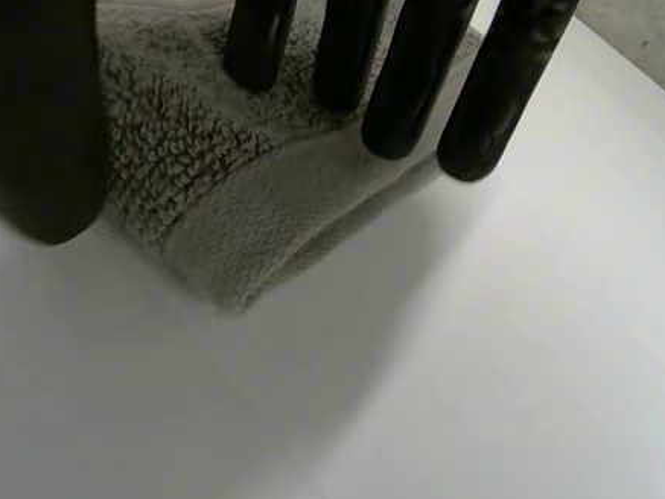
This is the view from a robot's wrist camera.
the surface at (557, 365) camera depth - 28.1 centimetres
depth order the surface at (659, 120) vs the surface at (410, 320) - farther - The surface at (659, 120)
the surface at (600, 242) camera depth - 35.3 centimetres
